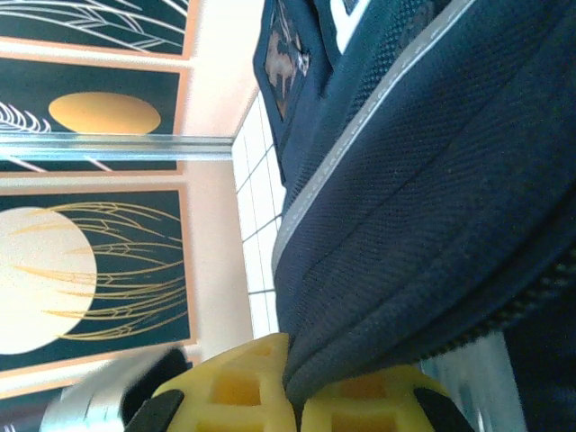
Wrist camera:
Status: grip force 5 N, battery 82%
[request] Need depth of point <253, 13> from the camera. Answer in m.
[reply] 0.439 m, roughly.
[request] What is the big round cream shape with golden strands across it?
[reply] It looks like a moon or sun painted on a dark wall panel.
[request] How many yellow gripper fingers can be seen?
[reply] There are two yellow gripper fingers.
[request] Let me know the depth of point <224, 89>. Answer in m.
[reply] The camera is 0.596 m from point <224, 89>.
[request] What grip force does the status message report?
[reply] The reported grip force is 5 N.
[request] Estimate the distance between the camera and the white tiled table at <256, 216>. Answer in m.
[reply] Somewhere near 0.599 m.
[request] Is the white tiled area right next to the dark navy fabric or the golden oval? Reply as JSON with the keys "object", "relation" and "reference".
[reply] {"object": "white tiled area", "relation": "next to", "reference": "dark navy fabric"}
